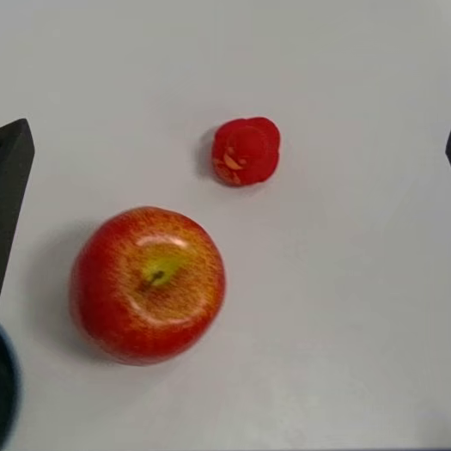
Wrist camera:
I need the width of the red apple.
Just about 75 millimetres.
